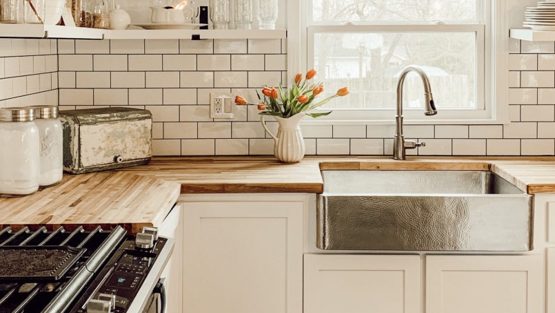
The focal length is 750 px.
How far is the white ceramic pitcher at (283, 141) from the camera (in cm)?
314.6
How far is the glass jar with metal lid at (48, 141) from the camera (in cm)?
270.7
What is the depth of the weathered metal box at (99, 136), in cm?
300.8
